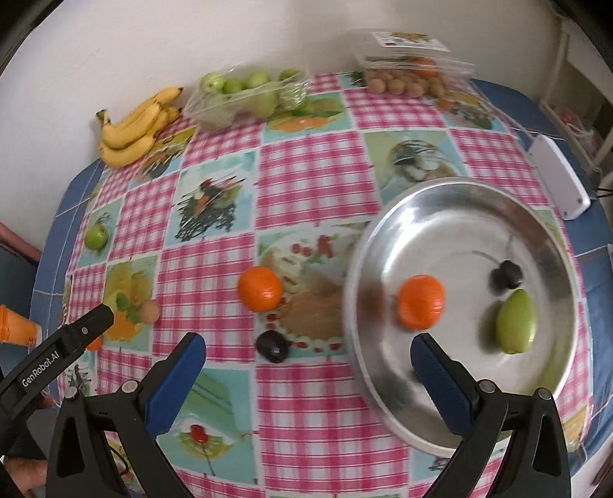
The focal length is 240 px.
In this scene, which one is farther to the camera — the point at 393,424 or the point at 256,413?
the point at 256,413

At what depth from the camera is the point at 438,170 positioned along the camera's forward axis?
0.229m

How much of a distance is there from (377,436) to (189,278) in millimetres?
229

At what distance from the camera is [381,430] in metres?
0.142

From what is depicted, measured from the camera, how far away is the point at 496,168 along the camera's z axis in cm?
21.8

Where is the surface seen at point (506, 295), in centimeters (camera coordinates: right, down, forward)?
(18.5, 3.9, 16.4)

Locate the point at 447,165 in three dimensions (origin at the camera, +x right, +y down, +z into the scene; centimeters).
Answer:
(15.9, -9.8, 23.0)

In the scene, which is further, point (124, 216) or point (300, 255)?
point (124, 216)

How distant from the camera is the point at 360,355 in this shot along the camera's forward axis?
0.476 ft

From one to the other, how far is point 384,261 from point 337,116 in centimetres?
20.8

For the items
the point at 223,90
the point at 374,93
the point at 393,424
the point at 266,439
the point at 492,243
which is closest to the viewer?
the point at 393,424

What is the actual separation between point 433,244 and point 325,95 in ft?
0.926

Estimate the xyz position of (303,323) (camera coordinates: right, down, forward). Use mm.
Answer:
(-2, 61, 191)

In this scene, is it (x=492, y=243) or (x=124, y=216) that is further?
(x=124, y=216)

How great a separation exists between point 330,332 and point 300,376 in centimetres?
4.4

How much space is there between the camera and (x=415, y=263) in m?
0.192

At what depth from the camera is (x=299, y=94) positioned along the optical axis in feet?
0.910

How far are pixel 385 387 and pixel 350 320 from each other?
0.056 metres

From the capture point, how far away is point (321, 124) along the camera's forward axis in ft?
0.926

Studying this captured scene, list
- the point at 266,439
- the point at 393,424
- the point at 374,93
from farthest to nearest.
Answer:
the point at 374,93 → the point at 266,439 → the point at 393,424

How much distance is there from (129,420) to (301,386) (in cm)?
14.9

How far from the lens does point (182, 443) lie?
0.155 meters

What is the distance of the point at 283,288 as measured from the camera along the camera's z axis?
8.15 inches
